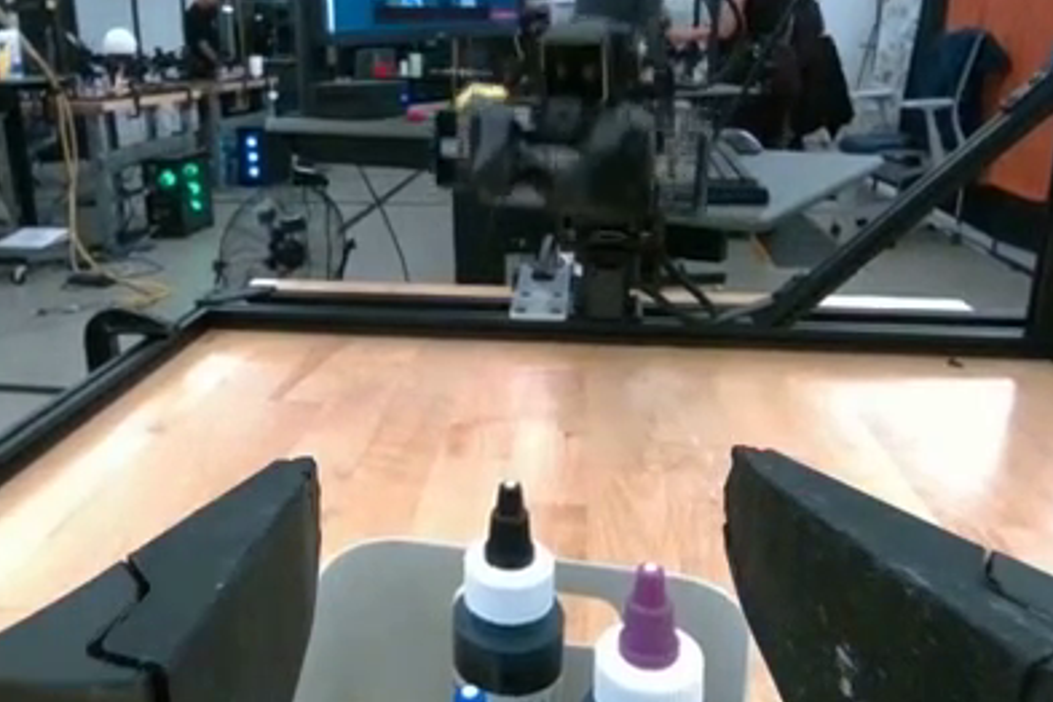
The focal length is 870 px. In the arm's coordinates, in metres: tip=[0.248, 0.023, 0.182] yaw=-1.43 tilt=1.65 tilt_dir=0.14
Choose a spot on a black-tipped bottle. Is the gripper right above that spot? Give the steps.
Black-tipped bottle: at (507, 582)
Going straight down, the gripper lands: below the image
Gap right in the image: about 0.008 m
Gap up in the image: about 0.109 m
Image right, in the arm's axes = (cos(yaw), sin(yaw)) = (cos(-1.43), sin(-1.43)) = (0.140, -0.990)
Image up, in the arm's axes = (-sin(yaw), cos(yaw)) = (0.990, 0.140)
Move = gap right * image right + gap up * image up = 0.008 * (0.140, -0.990) + 0.109 * (0.990, 0.140) = (0.109, 0.007) m
Goal = tip + move = (0.248, 0.023) + (0.109, 0.007) = (0.357, 0.030) m
Distance to move = sqrt(0.109^2 + 0.007^2) = 0.109 m
Lined up (within 0.02 m)? 0.109 >= 0.02, so no
